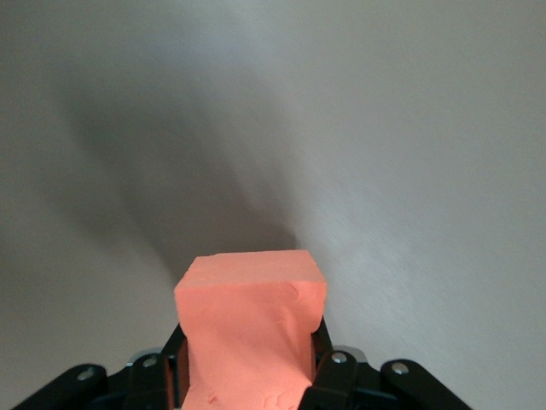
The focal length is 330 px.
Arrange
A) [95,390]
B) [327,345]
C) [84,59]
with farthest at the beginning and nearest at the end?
[84,59], [327,345], [95,390]

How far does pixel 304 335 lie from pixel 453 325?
0.422ft

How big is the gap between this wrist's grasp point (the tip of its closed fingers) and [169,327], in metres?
0.072

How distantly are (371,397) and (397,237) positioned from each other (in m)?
0.115

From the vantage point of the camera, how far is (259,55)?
0.192 meters

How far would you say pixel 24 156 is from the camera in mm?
198

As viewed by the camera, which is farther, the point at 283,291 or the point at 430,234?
the point at 430,234

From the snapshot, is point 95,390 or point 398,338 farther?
point 398,338

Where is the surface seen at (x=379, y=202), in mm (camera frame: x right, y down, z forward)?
(63, -2, 199)

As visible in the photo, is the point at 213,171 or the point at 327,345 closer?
the point at 327,345

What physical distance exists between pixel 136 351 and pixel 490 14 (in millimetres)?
293

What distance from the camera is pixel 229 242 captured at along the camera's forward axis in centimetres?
20.2

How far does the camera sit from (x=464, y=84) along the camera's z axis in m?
0.192

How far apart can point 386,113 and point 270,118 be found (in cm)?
6.8

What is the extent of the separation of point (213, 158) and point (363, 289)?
0.122 metres

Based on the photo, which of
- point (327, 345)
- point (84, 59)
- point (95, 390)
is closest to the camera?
point (95, 390)

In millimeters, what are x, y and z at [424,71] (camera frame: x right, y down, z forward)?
(87, -79, 191)

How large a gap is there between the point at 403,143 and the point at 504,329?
0.441 feet

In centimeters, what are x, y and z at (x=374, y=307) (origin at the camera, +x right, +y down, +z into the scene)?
(6.2, 6.3, 20.5)

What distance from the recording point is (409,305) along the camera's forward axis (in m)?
0.205

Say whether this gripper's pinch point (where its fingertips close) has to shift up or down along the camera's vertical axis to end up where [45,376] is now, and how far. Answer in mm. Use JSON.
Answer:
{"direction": "down", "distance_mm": 49}

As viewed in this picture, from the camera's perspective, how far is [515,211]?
199 mm

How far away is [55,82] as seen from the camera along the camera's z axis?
7.63 inches

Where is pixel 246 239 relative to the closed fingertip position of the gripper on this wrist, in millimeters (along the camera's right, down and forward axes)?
(-7, -40, 38)

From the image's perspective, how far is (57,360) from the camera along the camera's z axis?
0.210 meters

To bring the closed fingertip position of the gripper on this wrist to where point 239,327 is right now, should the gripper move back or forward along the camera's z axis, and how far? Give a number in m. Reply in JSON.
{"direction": "back", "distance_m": 0.035}

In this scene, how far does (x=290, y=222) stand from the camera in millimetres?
201
